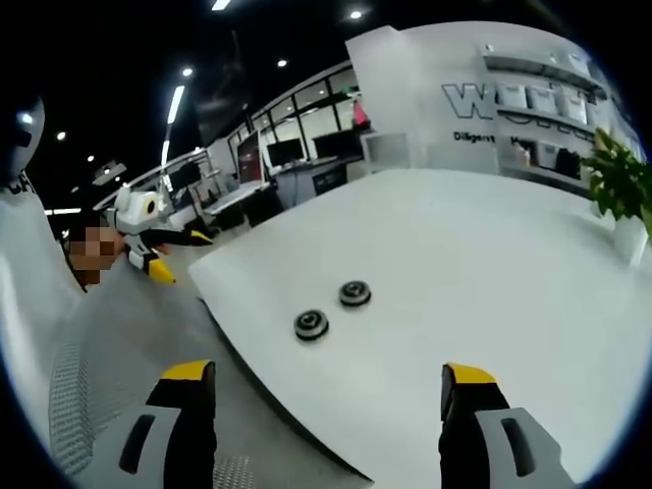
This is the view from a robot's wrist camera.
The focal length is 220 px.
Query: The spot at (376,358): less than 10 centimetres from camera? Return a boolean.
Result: false
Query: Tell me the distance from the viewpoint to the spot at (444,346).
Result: roughly 19.6 centimetres
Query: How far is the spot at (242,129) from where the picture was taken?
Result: roughly 396.3 centimetres
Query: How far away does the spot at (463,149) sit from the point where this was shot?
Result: roughly 95.9 centimetres
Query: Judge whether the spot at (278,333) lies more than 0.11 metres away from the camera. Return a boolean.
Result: true
